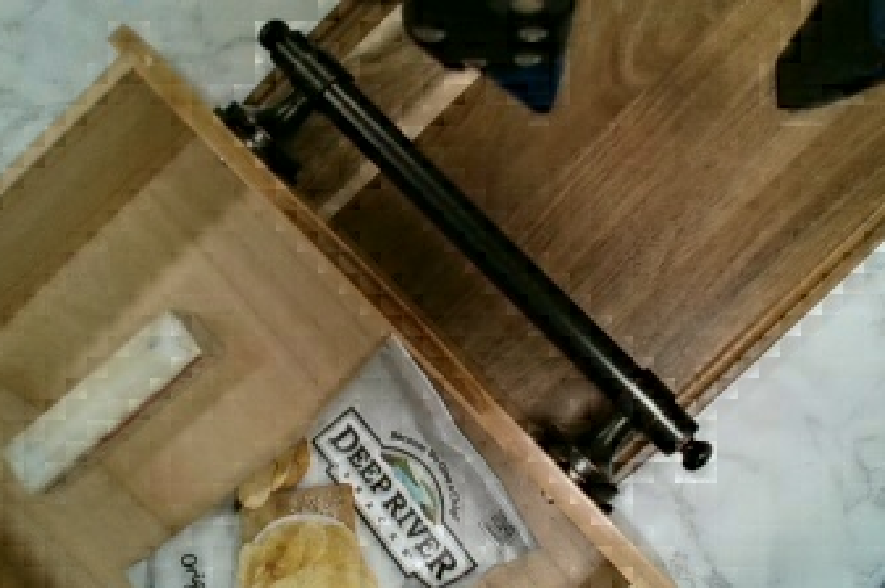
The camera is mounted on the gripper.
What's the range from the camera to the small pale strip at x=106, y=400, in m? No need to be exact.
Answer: 0.42 metres.
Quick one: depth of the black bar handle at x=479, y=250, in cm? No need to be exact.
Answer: 39 centimetres.
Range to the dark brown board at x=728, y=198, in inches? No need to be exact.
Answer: 18 inches.
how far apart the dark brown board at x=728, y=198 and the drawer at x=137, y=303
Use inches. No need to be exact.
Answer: 13 inches.
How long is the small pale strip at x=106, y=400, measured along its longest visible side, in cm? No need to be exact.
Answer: 12 centimetres.
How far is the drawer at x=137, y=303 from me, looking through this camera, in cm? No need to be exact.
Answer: 46 centimetres.
